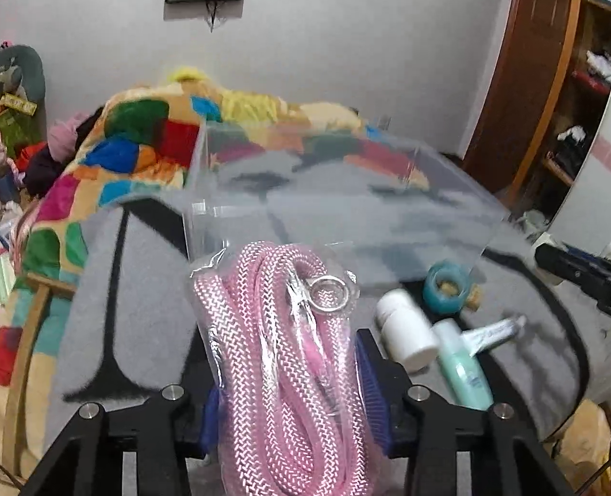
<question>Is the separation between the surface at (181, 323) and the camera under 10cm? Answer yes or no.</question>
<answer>no</answer>
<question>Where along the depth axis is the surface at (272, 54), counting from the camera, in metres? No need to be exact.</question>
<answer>Maybe 1.41m.</answer>
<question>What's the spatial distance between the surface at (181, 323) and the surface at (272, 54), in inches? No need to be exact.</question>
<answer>About 66in.</answer>
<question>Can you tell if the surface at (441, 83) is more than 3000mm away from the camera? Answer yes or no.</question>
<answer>no</answer>
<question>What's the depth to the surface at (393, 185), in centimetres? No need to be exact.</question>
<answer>36cm, roughly.</answer>
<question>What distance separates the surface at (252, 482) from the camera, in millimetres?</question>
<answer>Close to 63mm.</answer>
